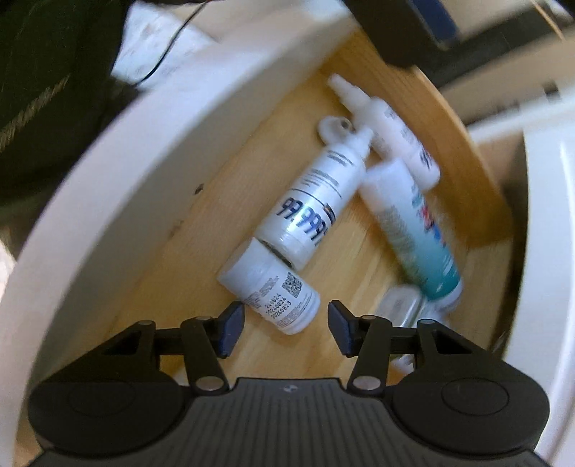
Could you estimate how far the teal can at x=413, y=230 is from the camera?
Around 21.4 centimeters.
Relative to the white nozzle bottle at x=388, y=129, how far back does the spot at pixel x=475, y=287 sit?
Around 6.2 centimeters.
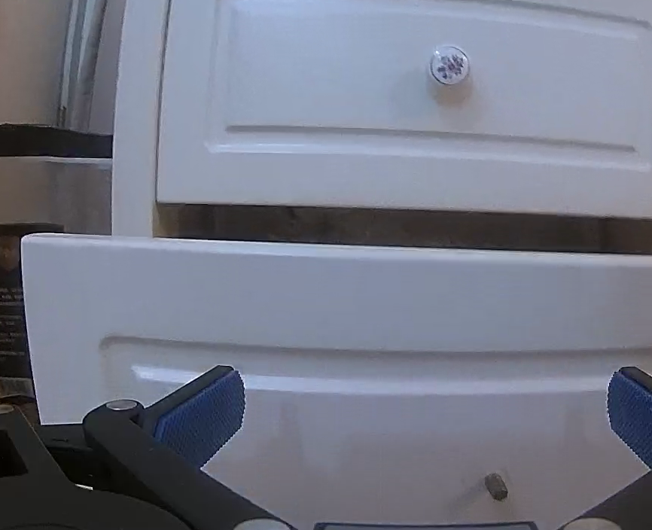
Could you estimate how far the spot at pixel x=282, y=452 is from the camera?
Around 22.1 centimeters.
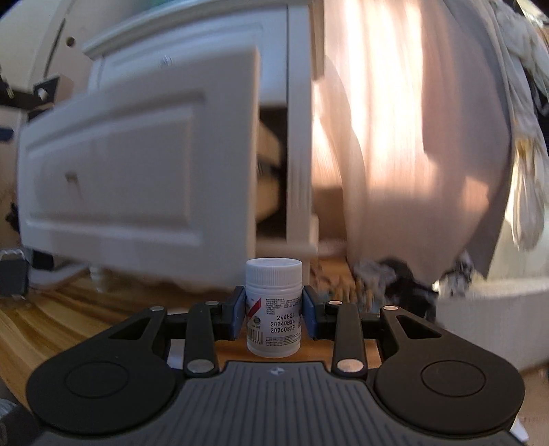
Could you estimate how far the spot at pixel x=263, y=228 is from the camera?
Around 36.7 centimeters.
